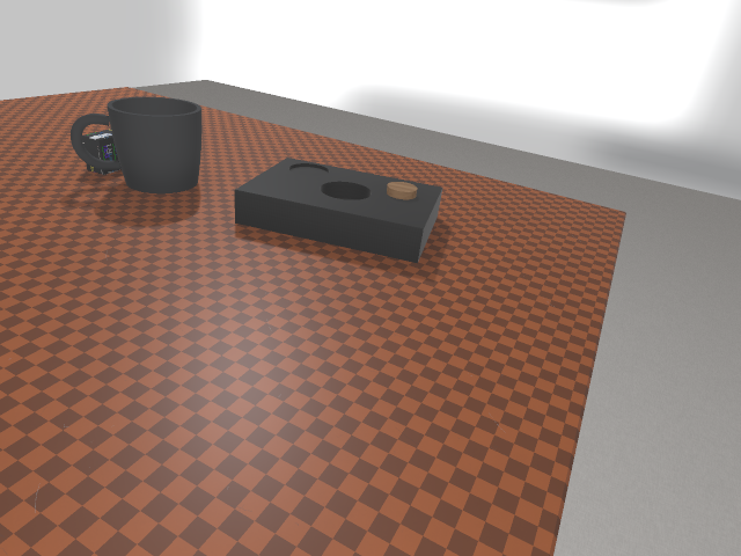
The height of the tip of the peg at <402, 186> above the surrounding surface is 0.8 centimeters.
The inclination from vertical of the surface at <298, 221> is 0°.
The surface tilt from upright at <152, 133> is 2°.
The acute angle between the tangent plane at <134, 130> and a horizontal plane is 88°.
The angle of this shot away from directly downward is 61°.
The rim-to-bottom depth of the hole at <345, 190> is 1.7 centimeters.
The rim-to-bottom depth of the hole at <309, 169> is 0.4 centimeters.
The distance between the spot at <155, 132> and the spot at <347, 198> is 19.4 centimeters.
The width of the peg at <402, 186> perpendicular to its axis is 3.0 centimeters.
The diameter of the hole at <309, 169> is 4.2 centimeters.
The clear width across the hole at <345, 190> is 5.1 centimeters.
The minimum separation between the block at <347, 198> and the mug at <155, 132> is 7.7 centimeters.
